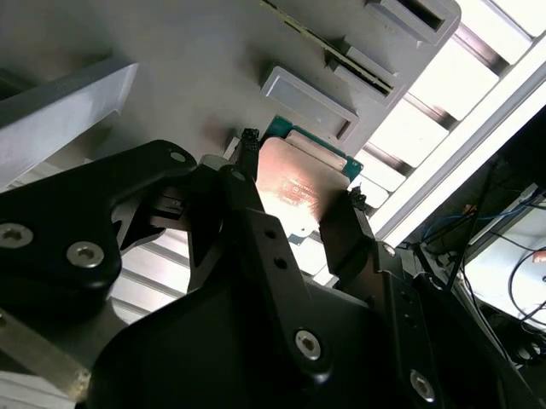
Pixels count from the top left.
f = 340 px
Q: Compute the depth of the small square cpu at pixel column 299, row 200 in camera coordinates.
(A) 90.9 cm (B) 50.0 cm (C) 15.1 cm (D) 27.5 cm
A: (C)
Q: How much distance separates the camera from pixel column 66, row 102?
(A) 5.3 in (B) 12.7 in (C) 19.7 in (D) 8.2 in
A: (A)
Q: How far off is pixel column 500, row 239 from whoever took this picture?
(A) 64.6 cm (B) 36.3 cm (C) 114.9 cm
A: (C)
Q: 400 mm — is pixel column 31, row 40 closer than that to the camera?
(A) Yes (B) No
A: (A)
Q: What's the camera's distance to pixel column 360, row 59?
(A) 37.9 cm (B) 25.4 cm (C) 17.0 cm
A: (C)
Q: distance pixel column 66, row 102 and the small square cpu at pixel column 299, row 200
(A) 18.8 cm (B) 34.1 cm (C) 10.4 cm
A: (C)
